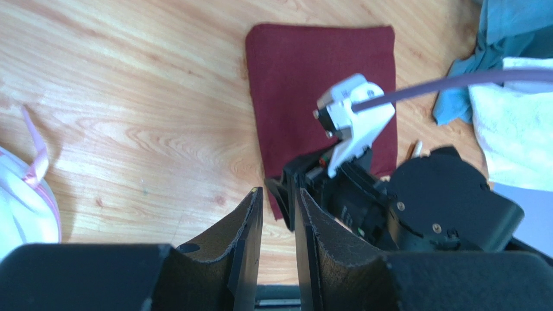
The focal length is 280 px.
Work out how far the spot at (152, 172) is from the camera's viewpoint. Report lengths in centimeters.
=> around 31.3 centimeters
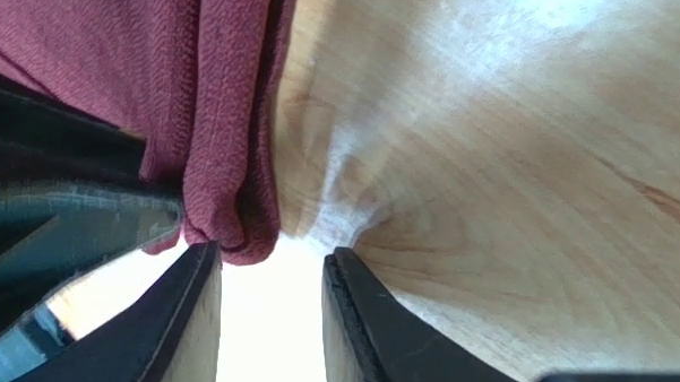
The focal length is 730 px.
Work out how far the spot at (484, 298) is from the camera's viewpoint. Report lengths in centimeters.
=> around 13.3 centimeters
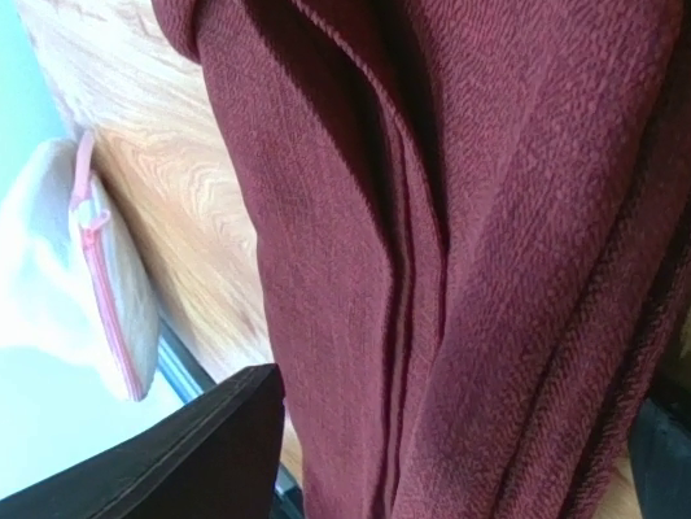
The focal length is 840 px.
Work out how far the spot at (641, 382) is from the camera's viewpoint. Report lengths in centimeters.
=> around 12.2 centimeters
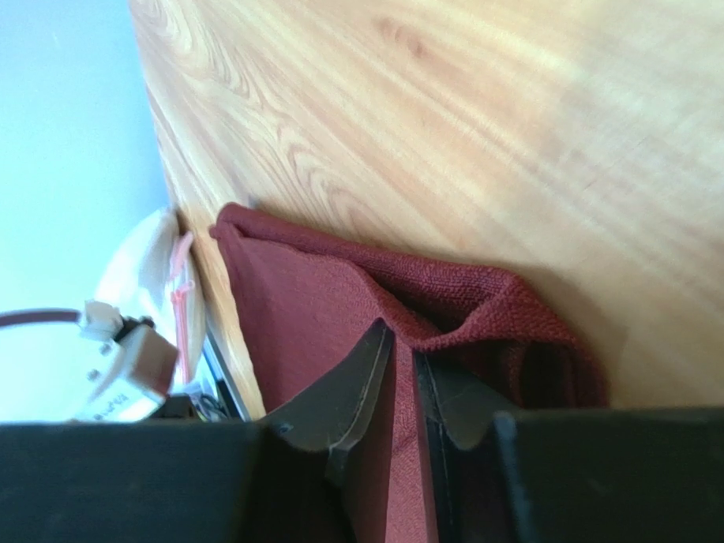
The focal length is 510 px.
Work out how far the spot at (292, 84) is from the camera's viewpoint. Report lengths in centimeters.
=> around 19.9 centimeters
